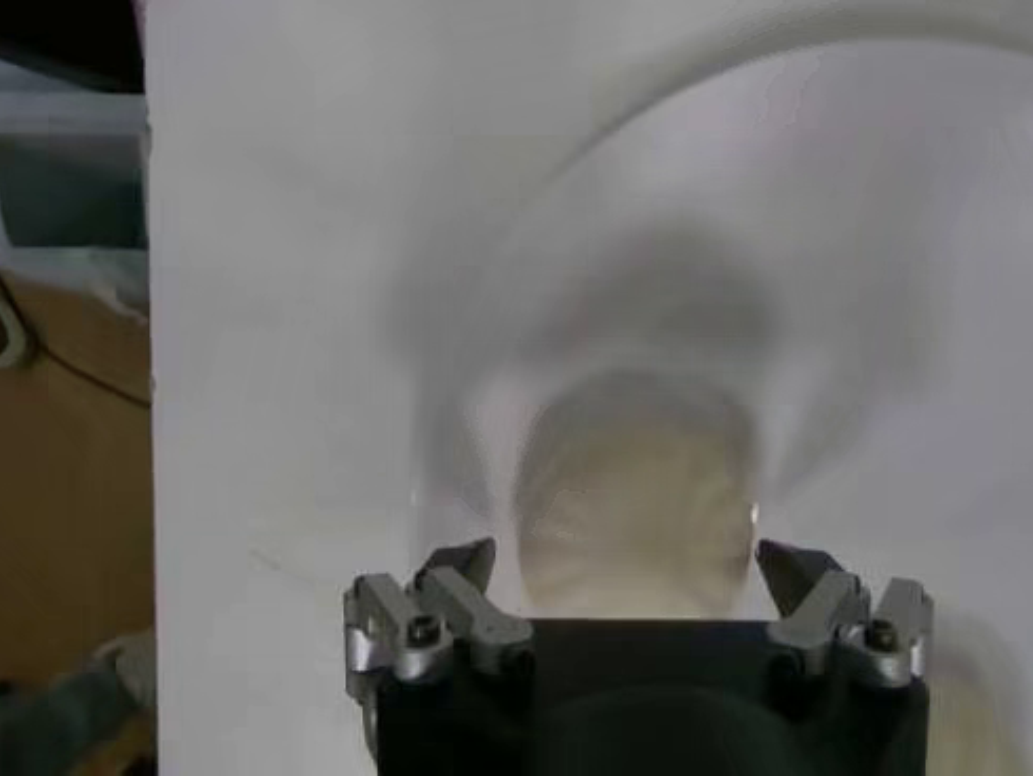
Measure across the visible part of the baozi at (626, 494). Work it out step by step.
True size ~ 8.3 cm
Endpoints: (515, 493), (753, 496)
Size in the image = sqrt((753 - 515)**2 + (496 - 493)**2) = 238 px
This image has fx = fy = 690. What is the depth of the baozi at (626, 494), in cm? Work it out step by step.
Distance from the camera = focal length * true size / size in the image = 690 * 8.3 / 238 = 24.1 cm
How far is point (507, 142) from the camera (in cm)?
23.5
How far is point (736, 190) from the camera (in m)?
0.23
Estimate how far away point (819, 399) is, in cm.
23.7
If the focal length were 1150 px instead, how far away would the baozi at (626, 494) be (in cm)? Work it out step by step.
Distance from the camera = focal length * true size / size in the image = 1150 * 8.3 / 238 = 40.1 cm
